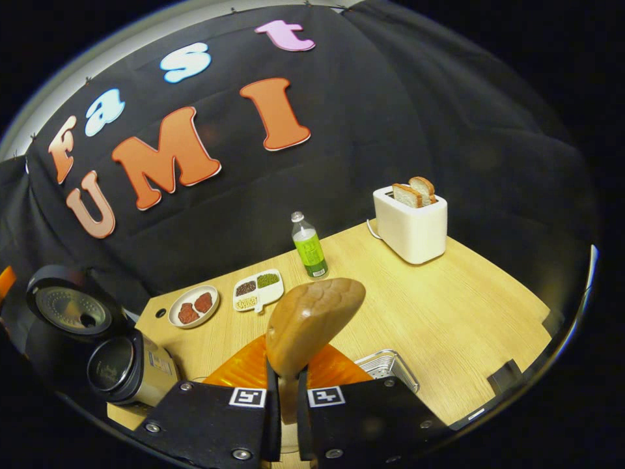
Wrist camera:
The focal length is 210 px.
Can you tell if the spot at <166, 181> is more than 32 cm away from the camera? Return a boolean.
True
Looking at this photo, what's the depth of the spot at <281, 209>?
Approx. 75.0 cm
Which has more distance from the camera: the spot at <200, 260> or the spot at <178, 137>?
The spot at <200, 260>
